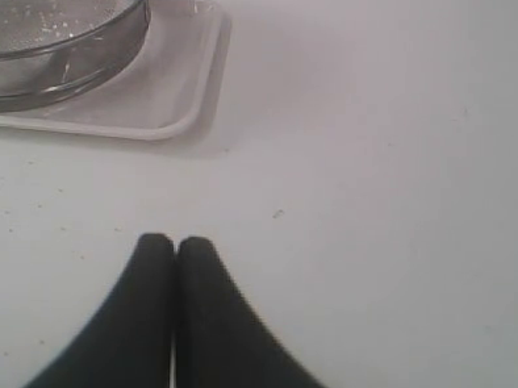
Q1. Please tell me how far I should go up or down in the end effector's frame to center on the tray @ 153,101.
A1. 8.3 centimetres down

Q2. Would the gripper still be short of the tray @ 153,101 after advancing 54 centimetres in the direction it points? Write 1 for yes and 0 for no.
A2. 0

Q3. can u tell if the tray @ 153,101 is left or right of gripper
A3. left

